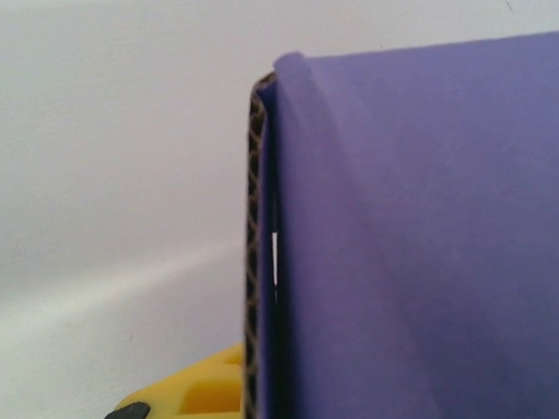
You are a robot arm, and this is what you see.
[request] Camera-to-surface at column 59, row 127 range, in centimetres?
[reply] 20.9 centimeters or so.
[request] Range to the surface at column 128, row 281, in centimetres?
[reply] I'd say 20.1 centimeters.
[request] Quick check: how far is the surface at column 59, row 127 from the surface at column 128, row 281, in centimetres?
[reply] Straight line: 9.0 centimeters.
[request] What's the depth of the surface at column 164, row 225 in this frame, in centimetres?
[reply] The surface at column 164, row 225 sits about 21.4 centimeters away.
[request] Guess how far the surface at column 445, row 24 is from the lens. (Unit: centimetres)
[reply] Roughly 34.2 centimeters.
